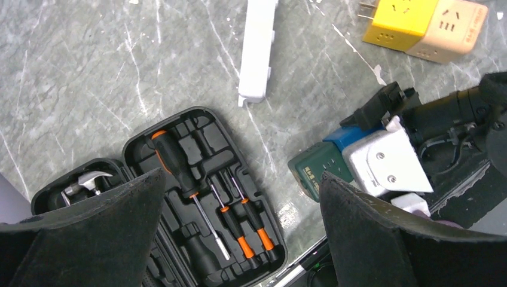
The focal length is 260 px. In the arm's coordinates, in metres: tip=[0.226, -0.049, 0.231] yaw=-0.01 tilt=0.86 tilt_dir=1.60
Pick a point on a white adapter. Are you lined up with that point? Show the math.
White adapter: pixel (259, 33)
Going straight down, the gripper lands at: (256, 152)
Error right in the image ≈ 0.006 m
Error up in the image ≈ 0.136 m
Image right, in the arm's axes = (cos(yaw), sin(yaw)) = (cos(-0.01), sin(-0.01)) = (1.000, -0.010)
Image up, in the arm's axes = (-sin(yaw), cos(yaw)) = (0.010, 1.000)
Move = error right · image right + error up · image up = 0.006 · (1.000, -0.010) + 0.136 · (0.010, 1.000) = (0.007, 0.136) m
Target = tip + move = (0.226, -0.049) + (0.007, 0.136) = (0.233, 0.087) m
Distance to move = √(0.007² + 0.136²) = 0.136 m
Lined up (within 0.02 m)? 0.136 ≥ 0.02, so no
